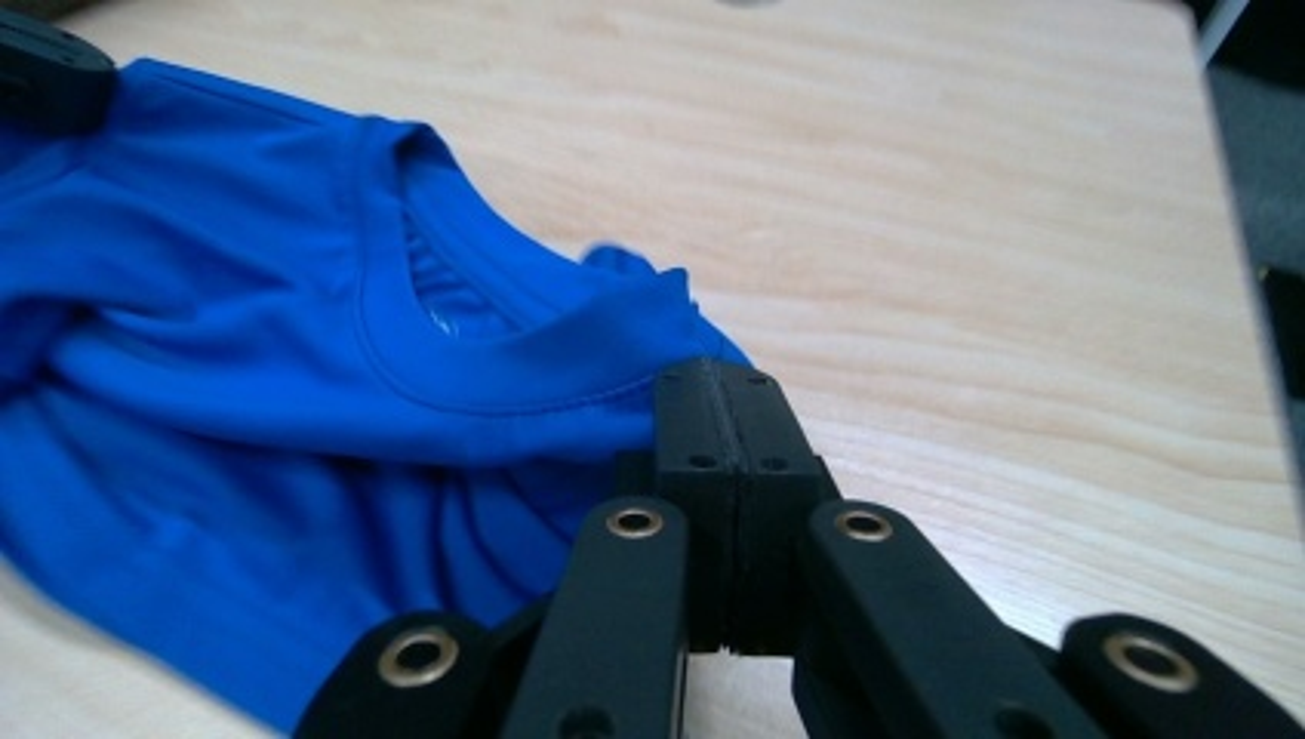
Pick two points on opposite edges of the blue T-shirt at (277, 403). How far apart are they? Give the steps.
True size: about 15.5 cm
Endpoints: (142, 644), (432, 132)
Size in the image = sqrt((432 - 142)^2 + (644 - 132)^2) = 588 px
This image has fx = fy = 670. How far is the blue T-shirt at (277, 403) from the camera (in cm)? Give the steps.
Distance = focal length * true size / size in the image = 670 * 15.5 / 588 = 17.7 cm
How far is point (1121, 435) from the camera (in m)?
0.200
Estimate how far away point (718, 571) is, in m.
0.079
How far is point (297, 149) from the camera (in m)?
0.204
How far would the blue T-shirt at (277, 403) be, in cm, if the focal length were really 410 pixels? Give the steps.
Distance = focal length * true size / size in the image = 410 * 15.5 / 588 = 10.8 cm
